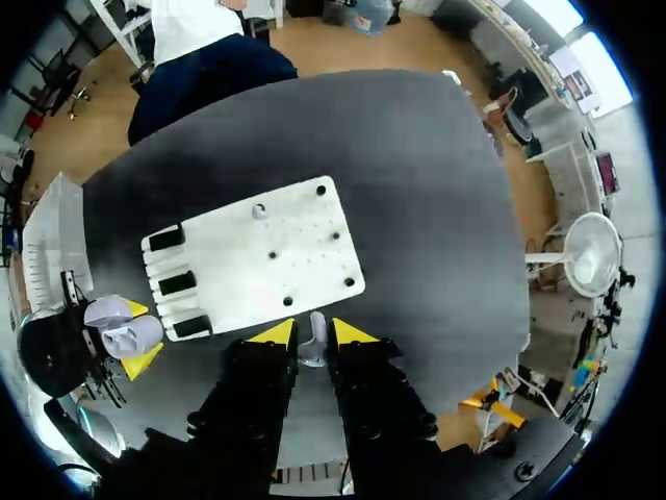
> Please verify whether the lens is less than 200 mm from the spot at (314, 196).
No
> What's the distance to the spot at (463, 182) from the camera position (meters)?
0.312 m
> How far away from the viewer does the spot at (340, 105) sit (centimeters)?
29.7 cm
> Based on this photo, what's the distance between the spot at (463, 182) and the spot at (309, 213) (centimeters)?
27.0 cm
